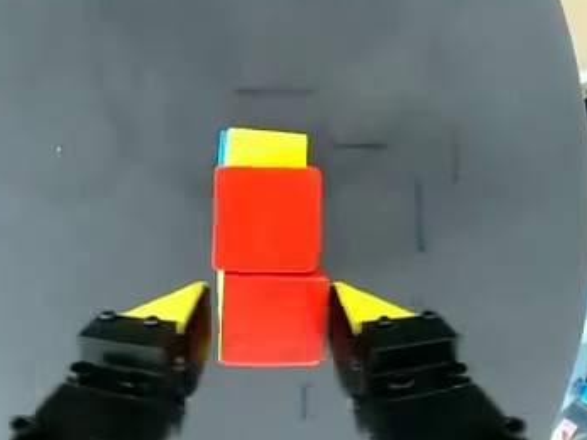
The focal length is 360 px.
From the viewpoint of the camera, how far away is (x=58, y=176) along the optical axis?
19.7cm

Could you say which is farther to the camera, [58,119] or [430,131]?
[430,131]

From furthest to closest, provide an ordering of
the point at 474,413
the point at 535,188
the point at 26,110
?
the point at 535,188 > the point at 26,110 > the point at 474,413

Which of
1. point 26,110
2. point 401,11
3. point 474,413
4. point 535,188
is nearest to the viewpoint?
point 474,413

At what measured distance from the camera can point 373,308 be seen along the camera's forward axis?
0.304ft

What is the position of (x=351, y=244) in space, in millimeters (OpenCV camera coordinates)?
(37, 16, 228)

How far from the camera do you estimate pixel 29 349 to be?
0.659 ft

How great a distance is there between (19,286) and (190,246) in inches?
5.34

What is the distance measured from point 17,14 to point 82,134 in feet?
0.411

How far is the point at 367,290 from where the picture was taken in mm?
232

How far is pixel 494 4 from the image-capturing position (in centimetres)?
23.5

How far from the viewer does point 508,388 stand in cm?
26.3

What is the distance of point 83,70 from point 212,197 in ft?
0.408

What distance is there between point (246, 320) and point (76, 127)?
0.597 feet

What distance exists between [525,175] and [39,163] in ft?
1.192

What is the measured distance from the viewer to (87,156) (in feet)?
0.653

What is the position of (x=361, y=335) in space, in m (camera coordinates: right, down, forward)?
(0.016, 0.028, 0.081)

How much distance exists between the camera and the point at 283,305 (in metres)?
0.099

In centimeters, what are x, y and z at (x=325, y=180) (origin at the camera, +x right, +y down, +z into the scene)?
(2.0, -2.5, 22.3)

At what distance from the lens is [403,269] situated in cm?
23.5

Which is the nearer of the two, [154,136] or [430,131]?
[154,136]

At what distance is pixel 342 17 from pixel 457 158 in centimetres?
12.9

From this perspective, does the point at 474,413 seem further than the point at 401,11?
No
